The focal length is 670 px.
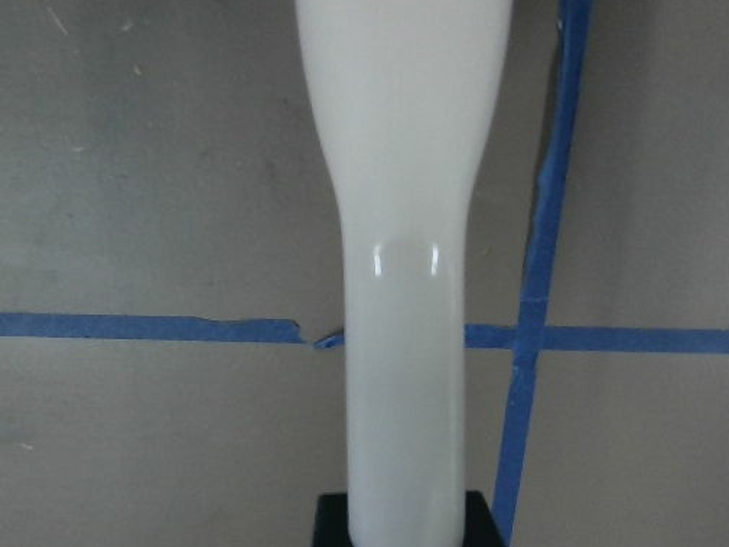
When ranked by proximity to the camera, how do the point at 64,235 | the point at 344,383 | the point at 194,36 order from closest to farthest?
the point at 194,36
the point at 64,235
the point at 344,383

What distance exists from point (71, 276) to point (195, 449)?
0.277 feet

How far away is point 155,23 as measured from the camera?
20.4 centimetres

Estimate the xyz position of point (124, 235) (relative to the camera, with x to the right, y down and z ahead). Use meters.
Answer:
(-0.083, -0.013, 0.232)

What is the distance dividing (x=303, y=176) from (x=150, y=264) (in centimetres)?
6.4

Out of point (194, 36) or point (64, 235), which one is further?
point (64, 235)

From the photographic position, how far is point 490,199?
221 millimetres

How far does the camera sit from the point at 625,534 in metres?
0.280

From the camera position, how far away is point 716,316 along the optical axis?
0.784 feet

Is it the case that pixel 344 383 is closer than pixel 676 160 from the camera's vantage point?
No

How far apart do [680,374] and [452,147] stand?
6.73 inches

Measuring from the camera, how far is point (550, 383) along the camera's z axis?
0.822ft

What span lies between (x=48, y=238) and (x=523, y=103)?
0.166m

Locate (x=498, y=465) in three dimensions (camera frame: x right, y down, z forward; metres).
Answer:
(0.054, 0.077, 0.267)

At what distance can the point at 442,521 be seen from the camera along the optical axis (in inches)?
5.08

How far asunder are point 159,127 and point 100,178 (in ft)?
0.092

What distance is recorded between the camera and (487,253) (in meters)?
0.230

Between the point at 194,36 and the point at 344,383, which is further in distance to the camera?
the point at 344,383

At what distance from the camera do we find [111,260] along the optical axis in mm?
235

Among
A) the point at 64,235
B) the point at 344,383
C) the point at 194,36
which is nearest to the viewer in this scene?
the point at 194,36

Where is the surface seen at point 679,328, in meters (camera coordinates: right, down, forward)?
(0.112, 0.020, 0.241)

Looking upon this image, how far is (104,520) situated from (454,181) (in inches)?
9.37

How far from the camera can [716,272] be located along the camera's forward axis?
0.232 metres
